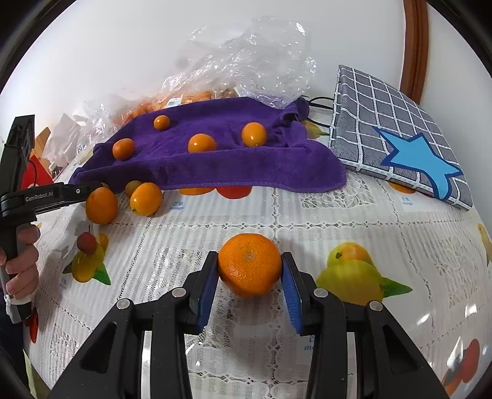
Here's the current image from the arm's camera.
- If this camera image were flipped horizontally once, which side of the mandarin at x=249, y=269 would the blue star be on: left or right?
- Left
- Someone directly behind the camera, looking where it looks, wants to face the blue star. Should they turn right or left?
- Right
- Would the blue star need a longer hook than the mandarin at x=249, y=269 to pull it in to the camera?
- Yes
